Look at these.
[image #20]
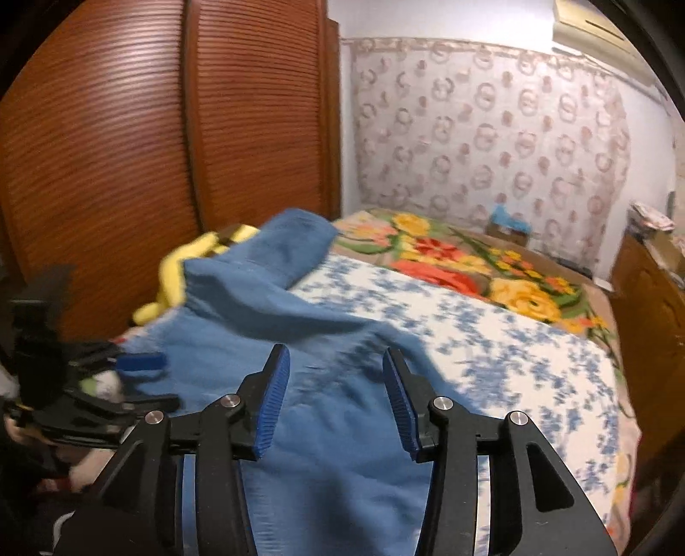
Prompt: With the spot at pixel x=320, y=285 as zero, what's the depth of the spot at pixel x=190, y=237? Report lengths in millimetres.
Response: 421

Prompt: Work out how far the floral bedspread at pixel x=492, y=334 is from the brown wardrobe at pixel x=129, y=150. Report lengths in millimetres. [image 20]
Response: 987

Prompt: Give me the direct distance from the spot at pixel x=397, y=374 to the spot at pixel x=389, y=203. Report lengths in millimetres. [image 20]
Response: 2231

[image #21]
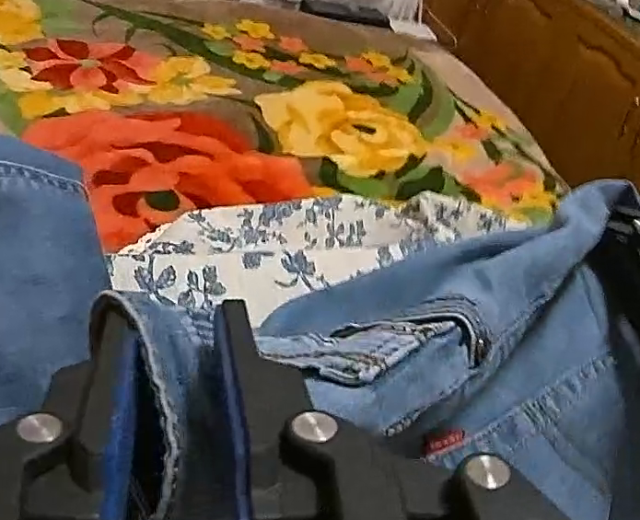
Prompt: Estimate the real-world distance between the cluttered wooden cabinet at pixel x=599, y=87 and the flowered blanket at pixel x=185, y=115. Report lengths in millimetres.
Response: 1235

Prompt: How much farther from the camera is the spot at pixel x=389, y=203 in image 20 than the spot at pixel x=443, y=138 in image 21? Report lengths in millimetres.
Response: 1119

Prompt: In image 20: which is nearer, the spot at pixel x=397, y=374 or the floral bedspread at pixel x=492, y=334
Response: spot at pixel x=397, y=374

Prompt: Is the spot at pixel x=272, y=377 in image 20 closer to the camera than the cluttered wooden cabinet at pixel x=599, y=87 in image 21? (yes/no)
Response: Yes.

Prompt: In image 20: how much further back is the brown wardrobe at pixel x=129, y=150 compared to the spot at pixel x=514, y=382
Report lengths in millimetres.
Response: 292

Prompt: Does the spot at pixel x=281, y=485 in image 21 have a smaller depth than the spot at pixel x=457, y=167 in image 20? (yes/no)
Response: Yes.

